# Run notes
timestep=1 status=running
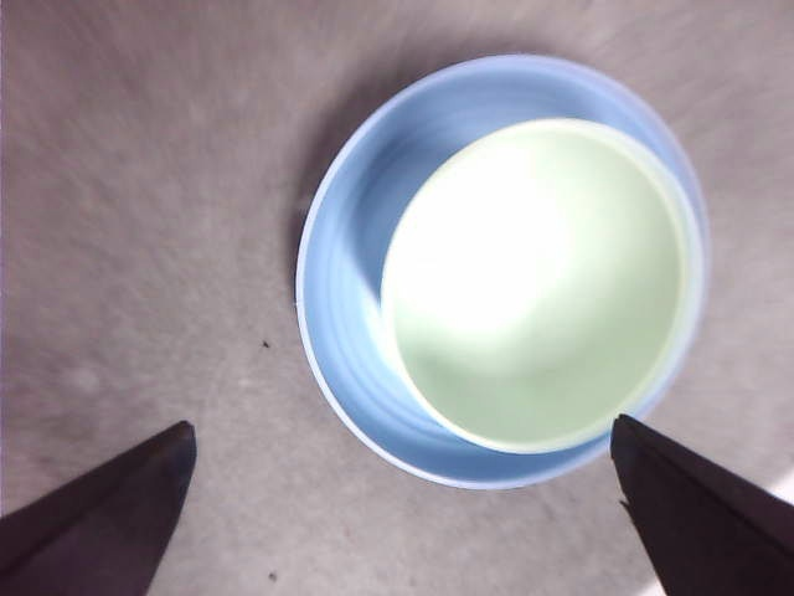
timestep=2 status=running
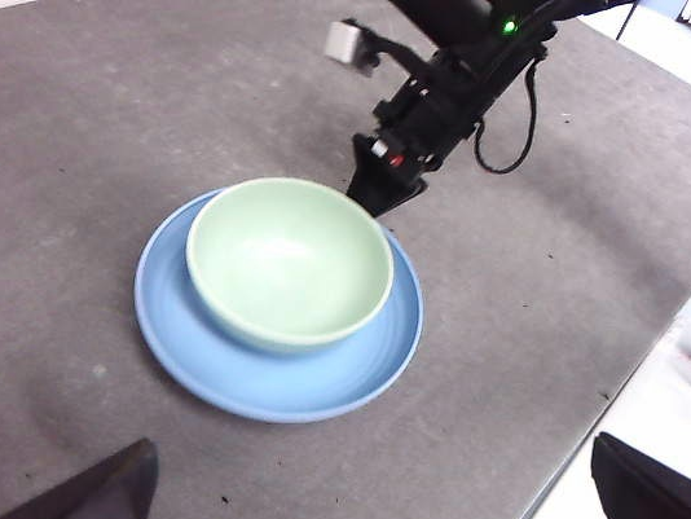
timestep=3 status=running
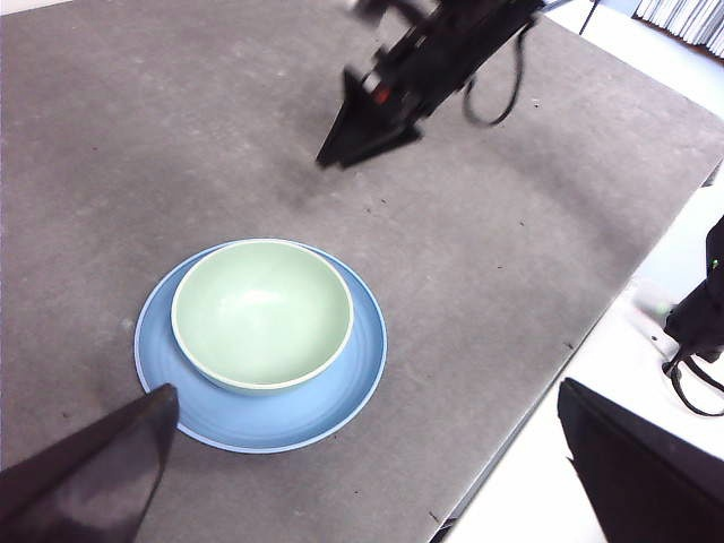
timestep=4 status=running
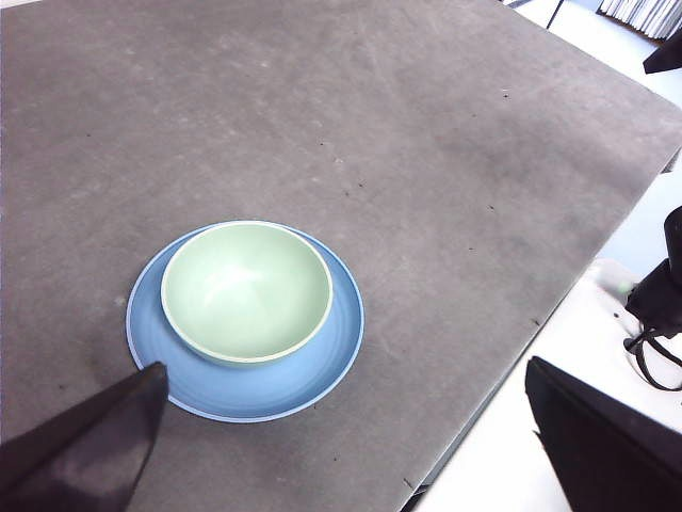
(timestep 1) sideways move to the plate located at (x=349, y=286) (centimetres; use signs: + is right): -2.8
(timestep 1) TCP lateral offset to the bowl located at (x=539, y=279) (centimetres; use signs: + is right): 6.8
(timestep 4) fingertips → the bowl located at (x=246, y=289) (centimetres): 34.8
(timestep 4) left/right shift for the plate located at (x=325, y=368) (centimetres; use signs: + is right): -2.1
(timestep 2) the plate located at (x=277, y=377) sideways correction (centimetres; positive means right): -7.3
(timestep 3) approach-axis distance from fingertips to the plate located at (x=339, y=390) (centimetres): 25.2
